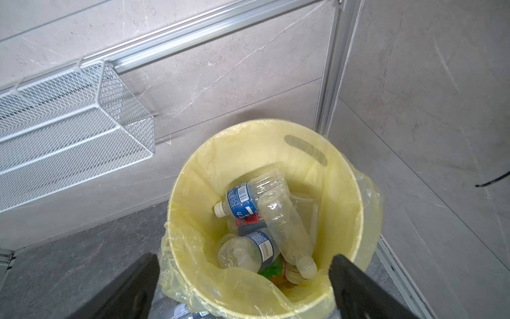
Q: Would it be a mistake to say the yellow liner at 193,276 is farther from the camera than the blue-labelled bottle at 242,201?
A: yes
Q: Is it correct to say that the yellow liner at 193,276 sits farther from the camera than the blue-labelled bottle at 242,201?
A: no
